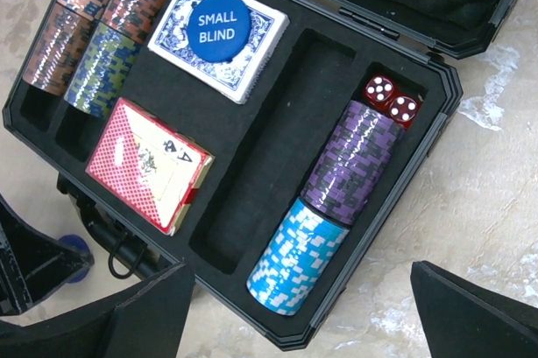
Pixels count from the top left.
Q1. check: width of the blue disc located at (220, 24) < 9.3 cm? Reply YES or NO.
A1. YES

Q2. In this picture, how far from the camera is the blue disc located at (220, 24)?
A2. 25.9 cm

